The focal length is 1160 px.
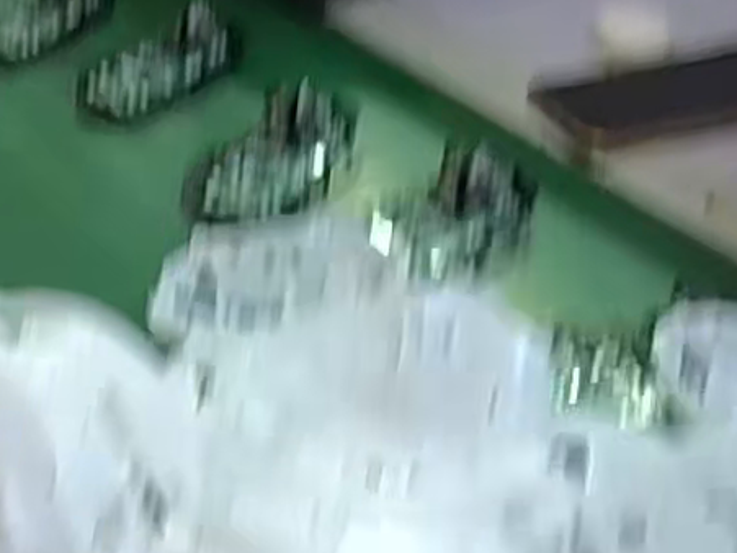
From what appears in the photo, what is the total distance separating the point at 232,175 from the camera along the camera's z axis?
593 millimetres

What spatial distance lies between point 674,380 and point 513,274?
4.28 inches

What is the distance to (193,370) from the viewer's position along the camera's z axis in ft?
1.426

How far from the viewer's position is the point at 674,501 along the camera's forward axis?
15.71 inches

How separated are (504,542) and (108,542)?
4.64 inches

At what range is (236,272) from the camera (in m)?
0.526

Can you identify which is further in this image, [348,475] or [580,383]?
[580,383]

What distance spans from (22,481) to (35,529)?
0.014 metres

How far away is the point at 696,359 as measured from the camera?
1.505 ft

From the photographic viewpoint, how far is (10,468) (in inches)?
13.67

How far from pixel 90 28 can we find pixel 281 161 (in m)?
0.223

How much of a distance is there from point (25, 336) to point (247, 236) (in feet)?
0.566

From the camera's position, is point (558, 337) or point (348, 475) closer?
point (348, 475)

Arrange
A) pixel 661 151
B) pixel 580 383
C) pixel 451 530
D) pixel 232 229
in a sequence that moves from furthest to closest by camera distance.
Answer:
pixel 661 151, pixel 232 229, pixel 580 383, pixel 451 530

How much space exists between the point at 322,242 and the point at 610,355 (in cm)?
13.3

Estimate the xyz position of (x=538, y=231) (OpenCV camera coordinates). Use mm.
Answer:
(81, -22, 564)

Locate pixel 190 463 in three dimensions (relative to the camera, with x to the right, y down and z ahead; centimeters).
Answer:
(-5.8, 6.0, 37.4)

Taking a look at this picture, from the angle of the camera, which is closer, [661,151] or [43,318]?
[43,318]

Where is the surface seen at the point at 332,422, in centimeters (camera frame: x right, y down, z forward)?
(-1.2, 4.5, 36.5)

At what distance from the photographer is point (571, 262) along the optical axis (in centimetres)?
54.3

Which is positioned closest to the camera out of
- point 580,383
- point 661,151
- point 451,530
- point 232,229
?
point 451,530

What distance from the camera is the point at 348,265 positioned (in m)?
0.501

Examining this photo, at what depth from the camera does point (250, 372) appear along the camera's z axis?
433 mm
